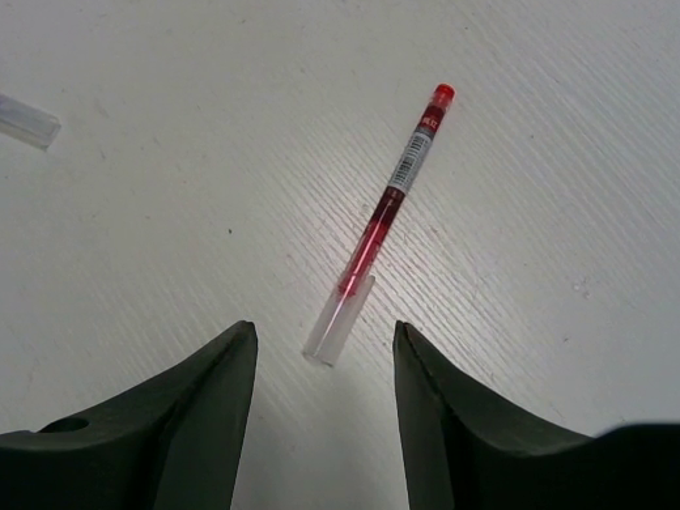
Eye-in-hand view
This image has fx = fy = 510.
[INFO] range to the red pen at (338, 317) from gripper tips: 7.8 cm
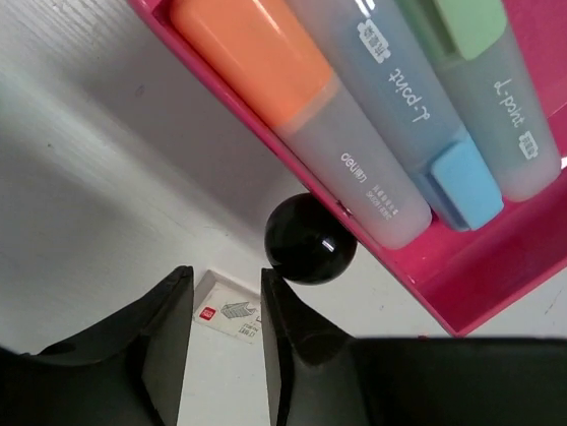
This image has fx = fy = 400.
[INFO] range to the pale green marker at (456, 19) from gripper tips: 10.7 cm
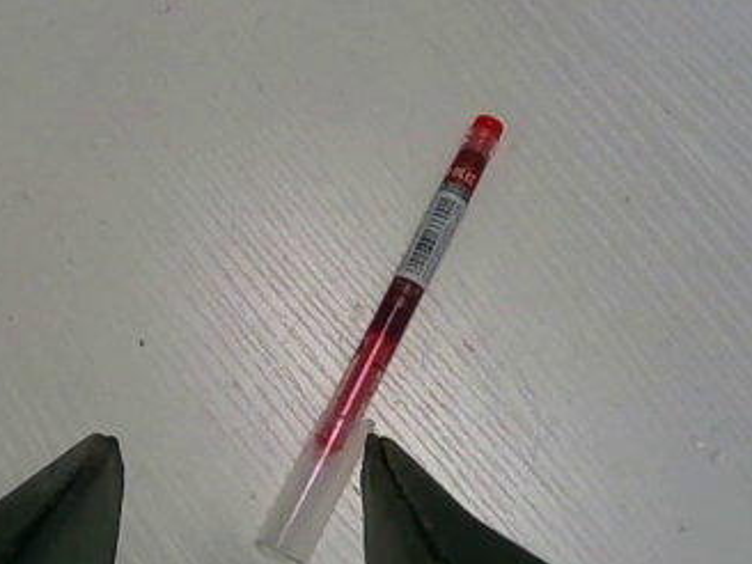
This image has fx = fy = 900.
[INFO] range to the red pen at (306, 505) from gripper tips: 10.0 cm
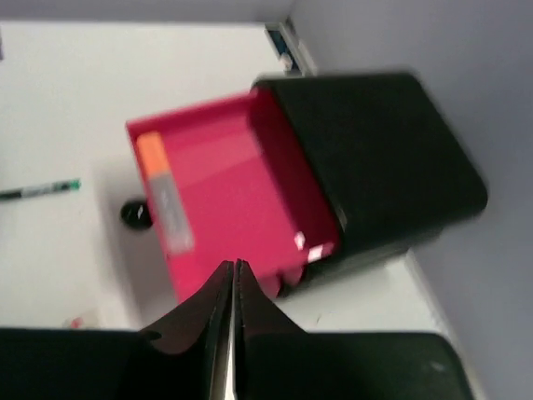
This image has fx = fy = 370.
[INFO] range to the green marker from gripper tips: 34.6 cm
